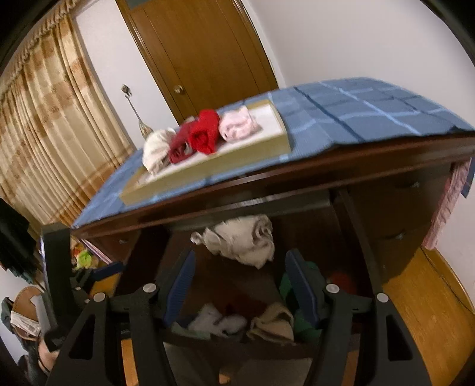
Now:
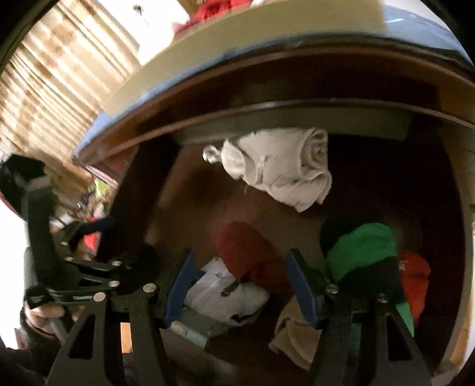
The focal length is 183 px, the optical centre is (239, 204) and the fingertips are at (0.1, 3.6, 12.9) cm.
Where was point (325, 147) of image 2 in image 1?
[268, 227]
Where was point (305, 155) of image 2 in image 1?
[256, 233]
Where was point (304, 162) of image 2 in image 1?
[256, 237]
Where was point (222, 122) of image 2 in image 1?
[203, 215]
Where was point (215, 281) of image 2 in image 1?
[208, 316]
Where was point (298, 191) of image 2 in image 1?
[255, 255]
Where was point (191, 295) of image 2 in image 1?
[191, 326]
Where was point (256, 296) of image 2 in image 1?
[238, 320]
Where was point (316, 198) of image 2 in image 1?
[267, 258]
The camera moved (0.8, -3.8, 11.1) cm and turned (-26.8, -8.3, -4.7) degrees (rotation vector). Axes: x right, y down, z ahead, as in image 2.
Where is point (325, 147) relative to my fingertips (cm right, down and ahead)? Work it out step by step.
Match in image 1: (268, 227)
Lens distortion: too large to triangulate
Depth by eye: about 16.4 cm
Right of the camera: about 8.7 cm
Down from the camera: about -5.7 cm
From the fingertips = (right, down, depth) - fingertips = (8.7, -5.7, 16.4) - (0.1, 3.6, 12.9) = (8.6, -9.3, 3.5) cm
Between the fingers? no
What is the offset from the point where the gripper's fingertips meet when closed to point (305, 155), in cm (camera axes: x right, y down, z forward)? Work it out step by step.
Match in image 1: (256, 233)
Lens distortion: too large to triangulate
Depth by eye: about 15.5 cm
Right of the camera: about 6.0 cm
Down from the camera: about -4.4 cm
From the fingertips = (right, down, depth) - fingertips = (6.0, -4.4, 15.5) - (0.1, 3.6, 12.9) = (5.9, -8.0, 2.6) cm
Between the fingers? no
